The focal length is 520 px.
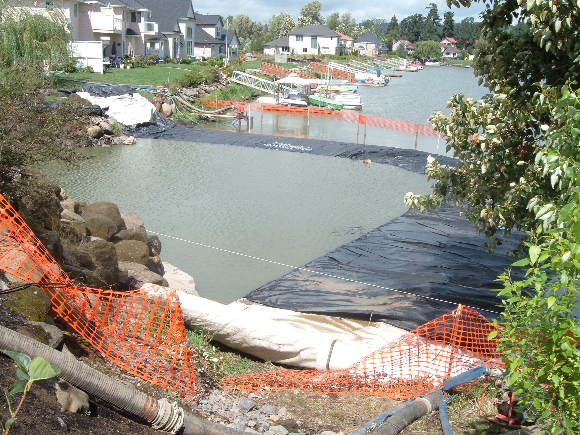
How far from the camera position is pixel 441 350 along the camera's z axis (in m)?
6.04

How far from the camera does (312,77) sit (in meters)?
58.2

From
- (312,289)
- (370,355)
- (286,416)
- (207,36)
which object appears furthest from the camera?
(207,36)

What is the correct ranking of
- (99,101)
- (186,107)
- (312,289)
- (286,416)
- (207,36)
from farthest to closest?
(207,36) → (186,107) → (99,101) → (312,289) → (286,416)

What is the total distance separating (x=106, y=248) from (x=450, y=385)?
5267 mm

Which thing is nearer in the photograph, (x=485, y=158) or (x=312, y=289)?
(x=485, y=158)

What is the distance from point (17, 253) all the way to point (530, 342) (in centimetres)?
498

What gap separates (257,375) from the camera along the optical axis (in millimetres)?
6266

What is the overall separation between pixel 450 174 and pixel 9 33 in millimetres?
23898

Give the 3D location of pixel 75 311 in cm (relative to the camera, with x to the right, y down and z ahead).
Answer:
(-229, 101, 553)

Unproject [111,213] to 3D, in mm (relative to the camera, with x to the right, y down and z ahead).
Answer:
(-3546, -81, 10289)

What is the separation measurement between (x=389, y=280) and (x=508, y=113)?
13.0ft

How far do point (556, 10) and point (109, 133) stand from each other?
69.4 ft

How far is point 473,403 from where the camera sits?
5242 millimetres

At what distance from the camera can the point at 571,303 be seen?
9.88 feet

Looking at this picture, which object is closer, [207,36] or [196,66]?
[196,66]

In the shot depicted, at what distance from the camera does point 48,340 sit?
14.4 ft

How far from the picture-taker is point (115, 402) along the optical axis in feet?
12.7

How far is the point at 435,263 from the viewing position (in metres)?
10.2

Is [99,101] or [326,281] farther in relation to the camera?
[99,101]

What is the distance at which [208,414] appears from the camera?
15.7 ft

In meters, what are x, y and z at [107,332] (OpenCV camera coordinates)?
(-1.98, 1.25, 5.64)

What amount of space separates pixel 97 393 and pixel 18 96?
5811 mm
